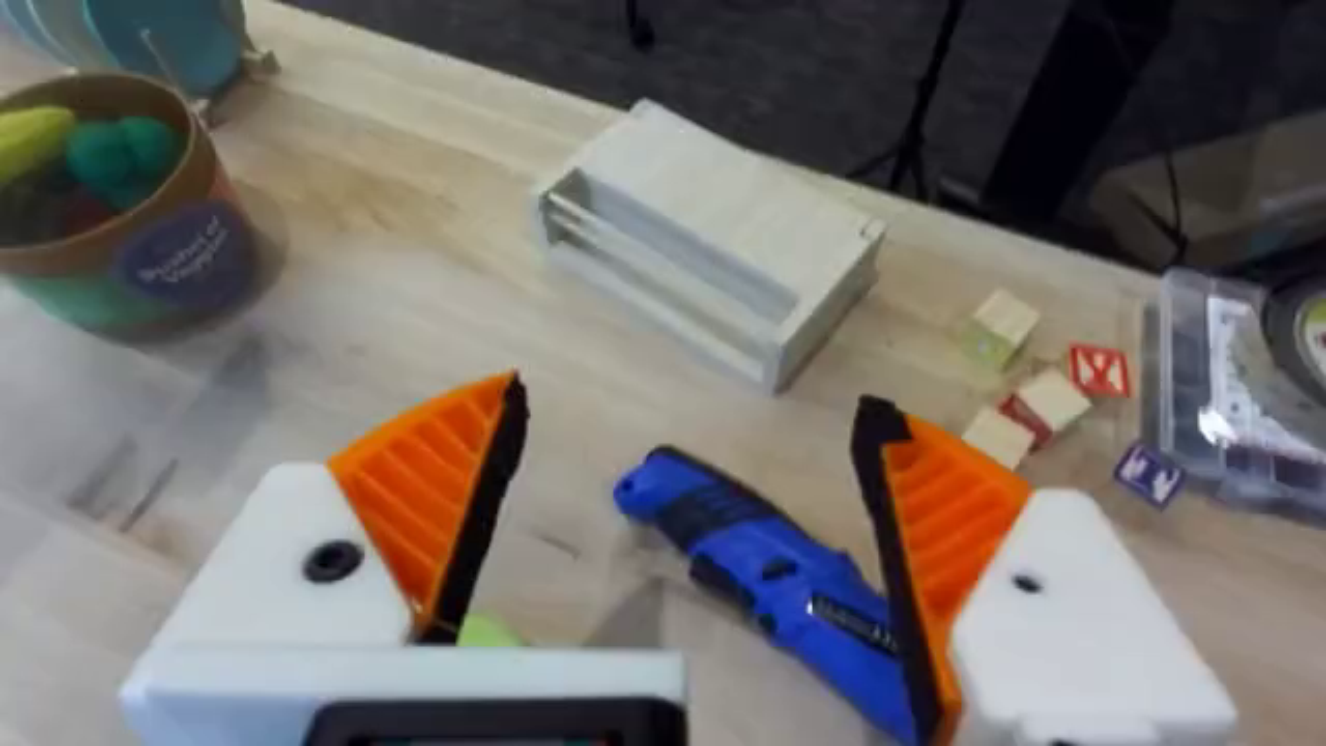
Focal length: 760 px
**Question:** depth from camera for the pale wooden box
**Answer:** 0.443 meters

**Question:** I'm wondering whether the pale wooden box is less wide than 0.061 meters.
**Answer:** no

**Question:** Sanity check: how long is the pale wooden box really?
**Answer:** 0.190 meters

